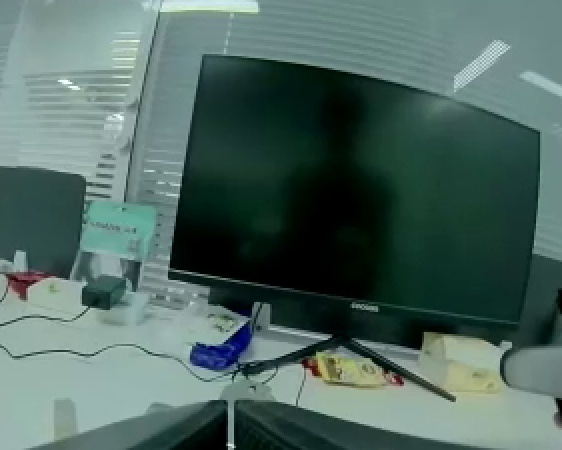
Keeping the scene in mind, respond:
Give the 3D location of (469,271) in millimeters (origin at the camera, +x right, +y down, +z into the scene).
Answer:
(304, 67, 456)

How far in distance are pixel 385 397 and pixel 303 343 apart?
17.8 cm

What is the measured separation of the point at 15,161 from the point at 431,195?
917mm

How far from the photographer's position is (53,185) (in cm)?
53.6

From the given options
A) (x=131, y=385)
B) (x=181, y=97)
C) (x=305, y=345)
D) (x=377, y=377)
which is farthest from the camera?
(x=181, y=97)

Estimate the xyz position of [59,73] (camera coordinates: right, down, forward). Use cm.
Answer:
(-53.3, -40.0, 59.8)

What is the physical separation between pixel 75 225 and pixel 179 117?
1.037ft

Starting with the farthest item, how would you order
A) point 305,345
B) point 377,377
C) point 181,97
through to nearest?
1. point 181,97
2. point 305,345
3. point 377,377

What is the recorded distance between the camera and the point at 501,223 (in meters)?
0.46

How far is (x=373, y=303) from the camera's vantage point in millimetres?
443

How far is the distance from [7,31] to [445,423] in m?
1.33

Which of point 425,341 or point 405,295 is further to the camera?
point 425,341

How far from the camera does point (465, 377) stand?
0.42 metres

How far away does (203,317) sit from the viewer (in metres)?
0.48

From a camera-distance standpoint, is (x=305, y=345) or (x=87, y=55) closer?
(x=305, y=345)

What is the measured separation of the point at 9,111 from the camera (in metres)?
0.59

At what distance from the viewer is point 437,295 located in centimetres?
45.1

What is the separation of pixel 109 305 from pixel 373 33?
2.451ft

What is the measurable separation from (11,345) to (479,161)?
0.74 m

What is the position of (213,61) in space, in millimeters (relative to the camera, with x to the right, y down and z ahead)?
(-98, -256, 436)

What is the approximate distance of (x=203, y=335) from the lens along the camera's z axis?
0.41 meters

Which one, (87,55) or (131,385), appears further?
(87,55)

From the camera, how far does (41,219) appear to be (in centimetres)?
53.5
